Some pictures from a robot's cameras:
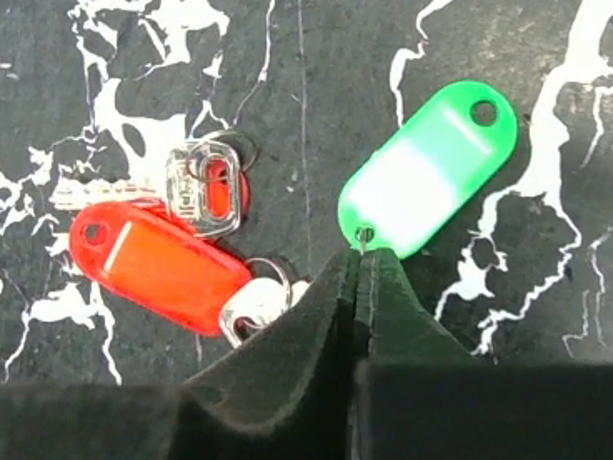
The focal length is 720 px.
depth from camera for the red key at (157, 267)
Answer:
about 18.5 centimetres
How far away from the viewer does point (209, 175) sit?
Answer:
about 18.5 centimetres
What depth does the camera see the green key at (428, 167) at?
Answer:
about 16.0 centimetres
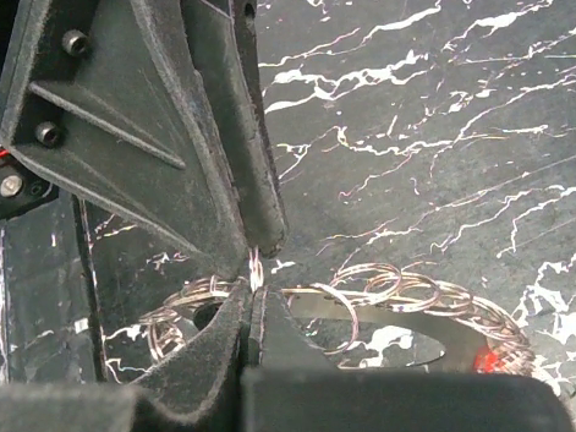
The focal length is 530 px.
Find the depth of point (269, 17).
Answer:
about 45.7 centimetres
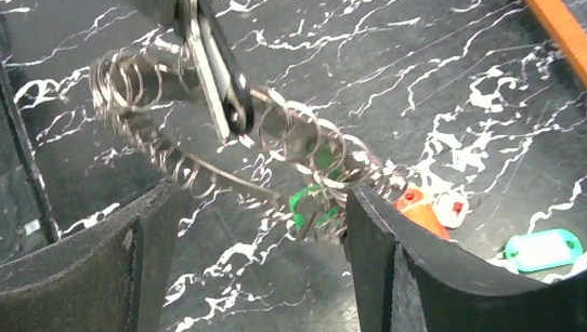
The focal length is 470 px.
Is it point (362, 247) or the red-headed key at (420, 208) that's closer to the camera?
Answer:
point (362, 247)
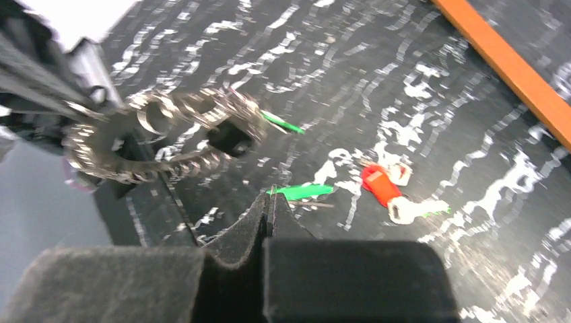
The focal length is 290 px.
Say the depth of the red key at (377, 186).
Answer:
about 30.1 centimetres
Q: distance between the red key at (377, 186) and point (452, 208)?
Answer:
about 7.1 centimetres
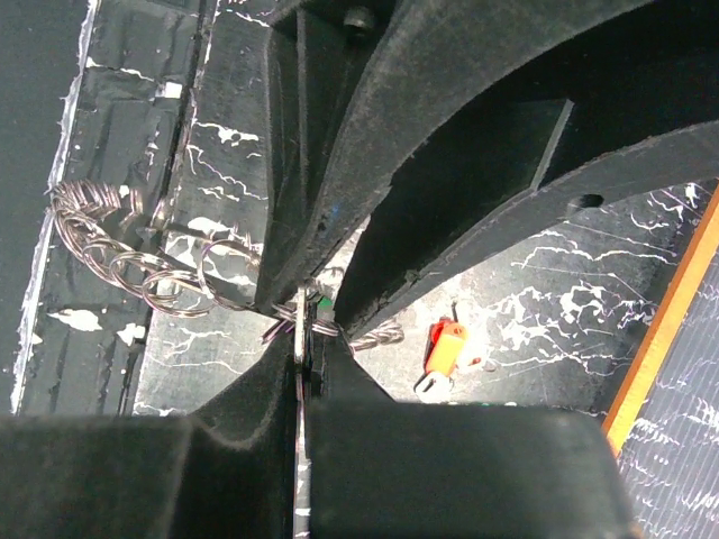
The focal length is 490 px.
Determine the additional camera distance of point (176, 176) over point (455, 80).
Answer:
about 24.4 centimetres
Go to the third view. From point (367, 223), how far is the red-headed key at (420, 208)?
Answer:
about 20.6 centimetres
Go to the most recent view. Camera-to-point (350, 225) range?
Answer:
about 11.1 centimetres
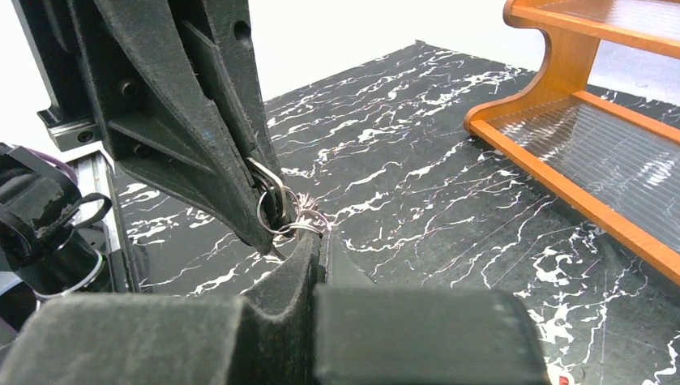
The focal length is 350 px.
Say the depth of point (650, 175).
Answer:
about 37.6 centimetres
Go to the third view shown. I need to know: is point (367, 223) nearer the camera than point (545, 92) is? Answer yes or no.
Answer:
yes
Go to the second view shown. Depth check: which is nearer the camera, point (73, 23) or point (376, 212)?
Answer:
point (73, 23)
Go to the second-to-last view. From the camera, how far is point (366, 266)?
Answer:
about 14.7 centimetres
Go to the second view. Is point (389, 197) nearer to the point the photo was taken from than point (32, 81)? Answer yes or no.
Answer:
no
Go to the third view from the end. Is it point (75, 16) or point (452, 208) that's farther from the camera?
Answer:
point (75, 16)
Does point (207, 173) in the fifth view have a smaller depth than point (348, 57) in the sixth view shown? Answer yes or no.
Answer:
yes
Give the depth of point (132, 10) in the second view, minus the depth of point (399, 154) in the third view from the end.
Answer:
-17.4 centimetres
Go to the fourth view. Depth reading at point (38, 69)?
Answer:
about 14.7 centimetres
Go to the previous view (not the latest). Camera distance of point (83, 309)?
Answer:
about 31.2 centimetres
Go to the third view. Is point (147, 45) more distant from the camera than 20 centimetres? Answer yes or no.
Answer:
yes
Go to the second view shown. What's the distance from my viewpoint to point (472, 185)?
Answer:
about 34.2 centimetres
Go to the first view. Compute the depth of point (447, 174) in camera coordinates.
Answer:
about 15.9 centimetres
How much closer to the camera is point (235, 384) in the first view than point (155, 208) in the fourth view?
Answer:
34.6 centimetres
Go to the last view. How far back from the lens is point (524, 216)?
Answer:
about 36.2 centimetres
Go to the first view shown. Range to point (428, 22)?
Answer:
about 16.6 centimetres
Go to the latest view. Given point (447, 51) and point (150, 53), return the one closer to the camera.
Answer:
point (150, 53)
